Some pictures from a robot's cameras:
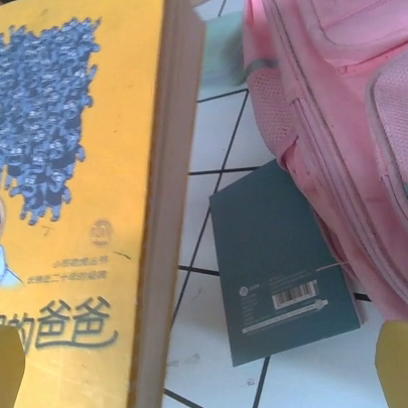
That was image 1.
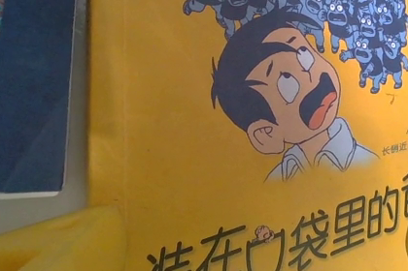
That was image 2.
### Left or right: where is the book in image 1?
Left.

